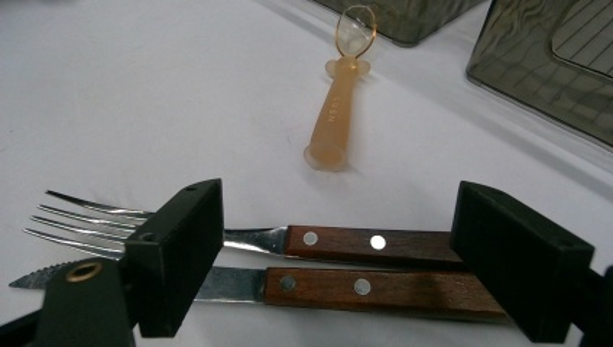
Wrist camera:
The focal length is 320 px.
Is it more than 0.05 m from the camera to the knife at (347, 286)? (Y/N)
Y
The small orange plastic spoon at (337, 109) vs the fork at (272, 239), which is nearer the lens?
The fork is nearer the lens.
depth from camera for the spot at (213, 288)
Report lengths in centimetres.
The spot at (213, 288) sits about 12 cm away.
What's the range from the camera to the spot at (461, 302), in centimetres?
I'd estimate 11 cm.
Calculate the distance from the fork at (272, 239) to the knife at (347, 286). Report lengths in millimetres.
I get 36 mm.
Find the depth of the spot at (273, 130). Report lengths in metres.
Maybe 0.17 m.
